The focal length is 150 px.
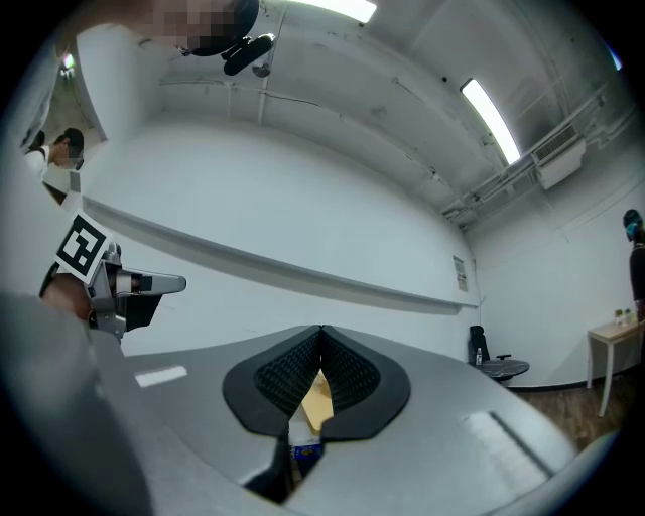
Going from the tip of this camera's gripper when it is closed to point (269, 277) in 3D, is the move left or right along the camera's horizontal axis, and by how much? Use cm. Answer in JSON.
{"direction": "left", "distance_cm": 39.2}

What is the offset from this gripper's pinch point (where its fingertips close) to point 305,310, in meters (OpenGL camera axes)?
(-0.123, -0.379, -0.984)

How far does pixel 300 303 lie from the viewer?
3.603ft

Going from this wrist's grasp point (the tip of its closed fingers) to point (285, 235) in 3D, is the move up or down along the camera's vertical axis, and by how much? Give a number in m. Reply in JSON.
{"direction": "up", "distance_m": 0.185}

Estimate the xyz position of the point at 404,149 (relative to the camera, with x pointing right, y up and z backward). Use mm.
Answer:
(988, 1260, -1497)

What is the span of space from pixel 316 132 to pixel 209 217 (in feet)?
4.995

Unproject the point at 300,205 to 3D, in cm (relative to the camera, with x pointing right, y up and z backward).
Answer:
(-18.7, 40.4, -122.6)

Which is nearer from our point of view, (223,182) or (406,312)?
(223,182)

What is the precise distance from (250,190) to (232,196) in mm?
150

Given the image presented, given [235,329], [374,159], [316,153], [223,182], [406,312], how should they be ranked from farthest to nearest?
[374,159], [316,153], [406,312], [223,182], [235,329]

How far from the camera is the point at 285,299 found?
3.507ft

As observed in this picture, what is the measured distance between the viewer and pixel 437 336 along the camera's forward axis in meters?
1.472

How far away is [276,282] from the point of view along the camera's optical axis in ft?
3.576

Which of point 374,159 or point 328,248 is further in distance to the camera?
point 374,159

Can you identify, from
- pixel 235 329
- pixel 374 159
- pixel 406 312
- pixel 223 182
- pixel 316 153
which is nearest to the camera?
pixel 235 329

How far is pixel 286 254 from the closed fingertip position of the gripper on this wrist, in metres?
0.956

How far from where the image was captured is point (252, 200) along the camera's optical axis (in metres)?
1.085

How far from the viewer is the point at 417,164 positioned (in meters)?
1.624

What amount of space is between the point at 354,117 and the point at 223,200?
1605mm

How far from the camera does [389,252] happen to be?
4.588 ft

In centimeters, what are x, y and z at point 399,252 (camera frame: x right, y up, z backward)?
(78.2, 0.9, -145.3)

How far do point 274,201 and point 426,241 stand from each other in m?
1.850

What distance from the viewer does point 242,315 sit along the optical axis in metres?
0.918

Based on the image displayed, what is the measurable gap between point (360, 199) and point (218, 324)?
5.451 feet

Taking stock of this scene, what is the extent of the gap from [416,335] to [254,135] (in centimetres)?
283.1

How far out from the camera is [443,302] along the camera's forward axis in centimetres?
160.3

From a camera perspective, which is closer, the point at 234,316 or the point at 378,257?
the point at 234,316
